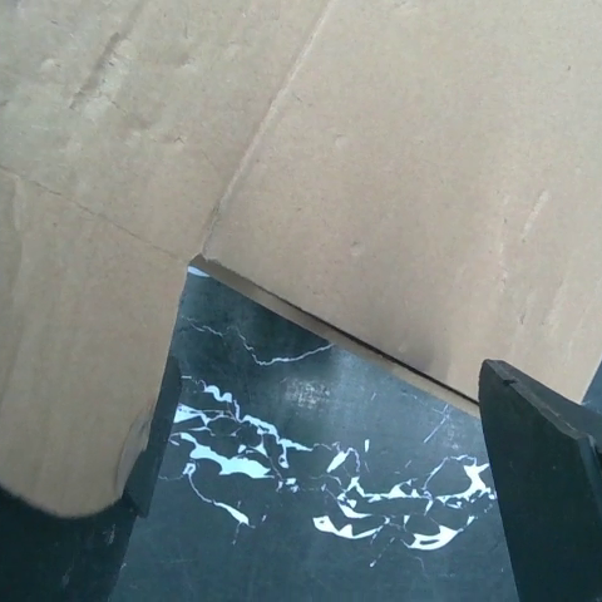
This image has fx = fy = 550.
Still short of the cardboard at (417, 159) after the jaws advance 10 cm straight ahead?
no
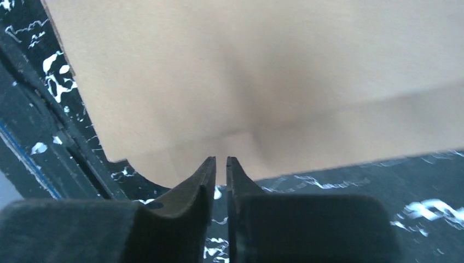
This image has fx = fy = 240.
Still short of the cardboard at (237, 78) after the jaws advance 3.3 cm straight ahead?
no
